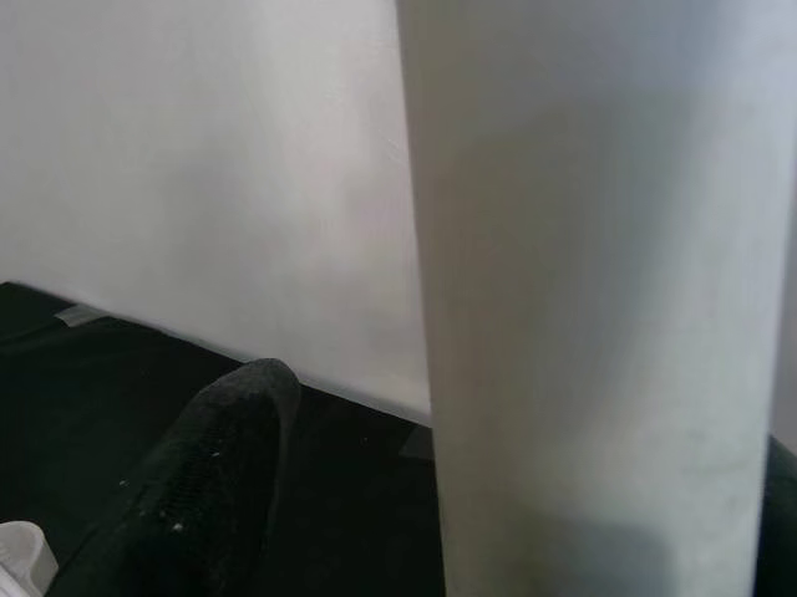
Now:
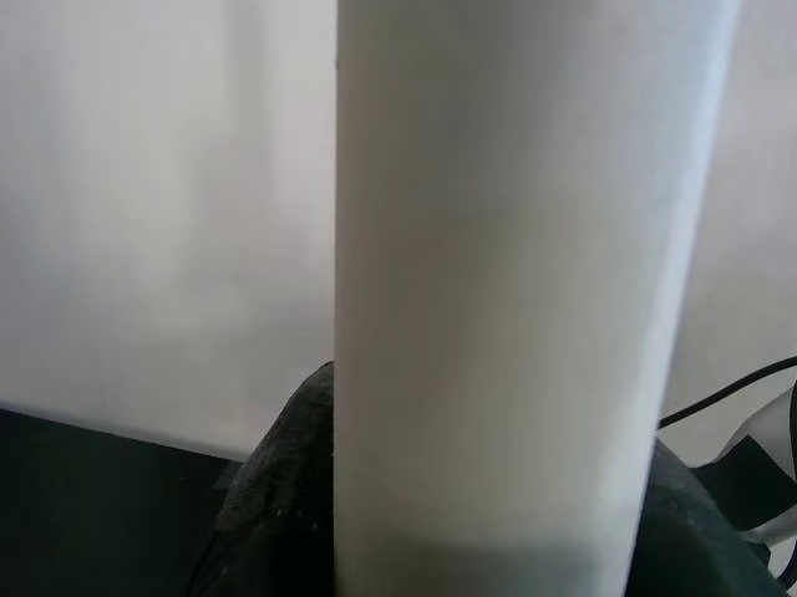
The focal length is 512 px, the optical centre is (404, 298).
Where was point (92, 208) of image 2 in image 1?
[275, 121]
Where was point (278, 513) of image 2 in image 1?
moved
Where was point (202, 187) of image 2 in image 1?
[383, 94]
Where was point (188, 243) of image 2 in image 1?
[366, 159]
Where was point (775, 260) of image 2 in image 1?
out of view
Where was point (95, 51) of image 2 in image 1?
out of view
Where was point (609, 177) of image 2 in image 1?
out of view
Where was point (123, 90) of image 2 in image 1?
out of view
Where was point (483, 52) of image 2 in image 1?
out of view
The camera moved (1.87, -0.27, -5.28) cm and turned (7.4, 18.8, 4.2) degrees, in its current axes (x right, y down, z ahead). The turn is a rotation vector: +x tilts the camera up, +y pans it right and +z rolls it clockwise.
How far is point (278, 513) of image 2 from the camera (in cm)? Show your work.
Same point in image 1: it moved, so can't triangulate
Estimated depth ~ 6.3 cm
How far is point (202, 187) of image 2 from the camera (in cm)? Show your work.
Same point in image 1: (383, 94)
Lens distortion: small
Corrected for the turn = (383, 94) rotated by (-7.4, -18.8, -4.2) degrees = (197, 164)
Disparity in y = 164 - 187 = -23 px
Pixels from centre = 164 - 298 = -134 px
Depth = (focal length * move down - pixels from centre * move ahead) / disparity = (512 * (-0.27) - (-134) * (-5.28)) / (-23) = (-138.24 - 707.52) / (-23) = -845.76 / (-23) = 36.8 cm
